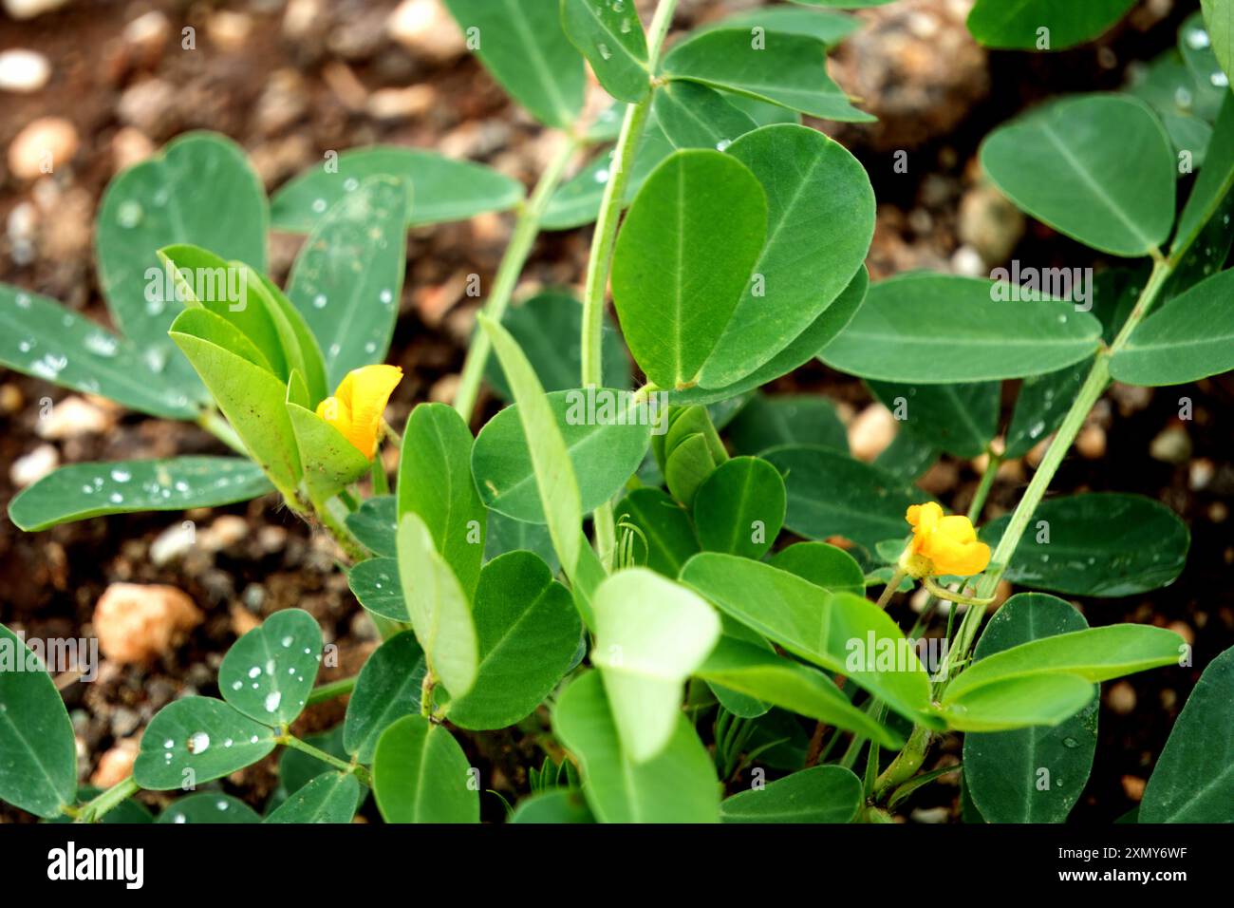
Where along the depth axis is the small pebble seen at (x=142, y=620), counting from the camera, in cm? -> 29.6
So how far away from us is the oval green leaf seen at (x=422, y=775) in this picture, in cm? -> 22.7
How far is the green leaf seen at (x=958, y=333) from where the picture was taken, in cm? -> 26.6
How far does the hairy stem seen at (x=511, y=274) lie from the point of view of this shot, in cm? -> 30.0
